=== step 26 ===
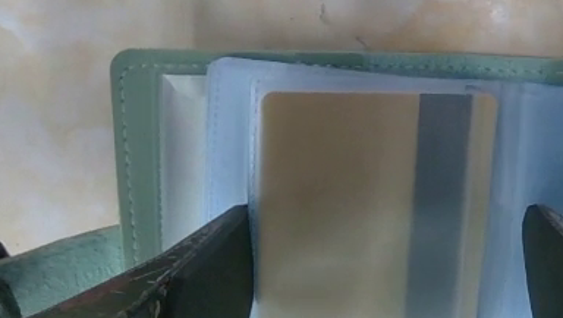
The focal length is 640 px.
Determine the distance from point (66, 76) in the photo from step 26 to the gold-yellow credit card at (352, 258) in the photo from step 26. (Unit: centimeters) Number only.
10.5

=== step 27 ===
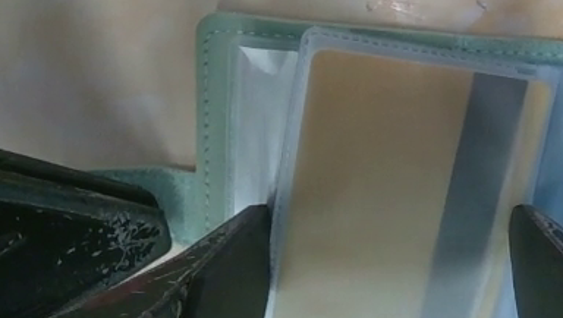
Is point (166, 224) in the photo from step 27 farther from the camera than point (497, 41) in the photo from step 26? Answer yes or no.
Yes.

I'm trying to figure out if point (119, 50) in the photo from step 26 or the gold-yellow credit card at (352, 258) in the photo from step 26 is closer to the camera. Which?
gold-yellow credit card at (352, 258) in the photo from step 26

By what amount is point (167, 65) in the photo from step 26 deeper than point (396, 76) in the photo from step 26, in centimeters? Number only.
3.1

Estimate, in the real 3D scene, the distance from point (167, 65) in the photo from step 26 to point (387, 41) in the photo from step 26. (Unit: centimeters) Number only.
5.8

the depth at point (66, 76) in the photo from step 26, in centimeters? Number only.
19.8

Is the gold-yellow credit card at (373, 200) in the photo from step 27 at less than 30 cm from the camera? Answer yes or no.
Yes.

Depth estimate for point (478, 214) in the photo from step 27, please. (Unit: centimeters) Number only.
14.6

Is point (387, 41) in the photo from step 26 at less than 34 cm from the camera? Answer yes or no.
Yes.

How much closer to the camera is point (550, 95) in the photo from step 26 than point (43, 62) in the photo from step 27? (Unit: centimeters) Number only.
3.6

